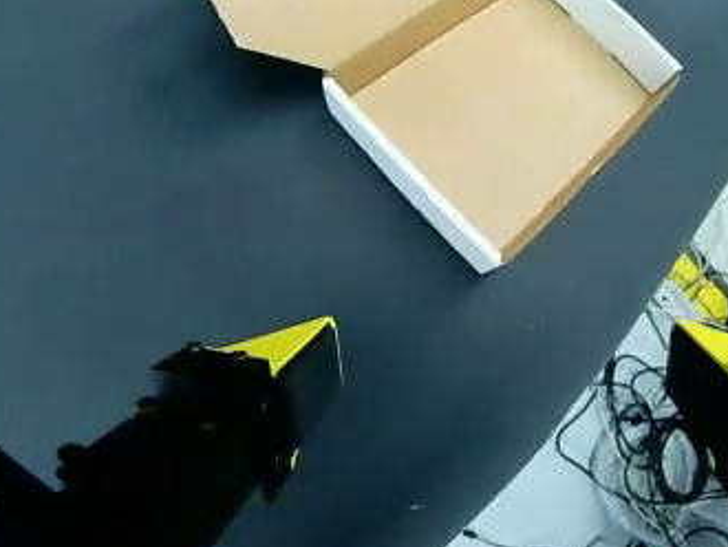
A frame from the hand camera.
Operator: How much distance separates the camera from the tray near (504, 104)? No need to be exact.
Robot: 28 centimeters.
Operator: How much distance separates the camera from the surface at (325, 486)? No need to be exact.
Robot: 26 centimeters.
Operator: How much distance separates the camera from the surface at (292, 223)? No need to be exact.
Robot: 27 centimeters.
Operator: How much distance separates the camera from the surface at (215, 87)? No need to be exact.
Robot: 28 centimeters.
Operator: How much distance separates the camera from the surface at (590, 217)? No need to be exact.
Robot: 27 centimeters.
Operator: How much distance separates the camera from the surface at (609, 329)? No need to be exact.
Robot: 26 centimeters.
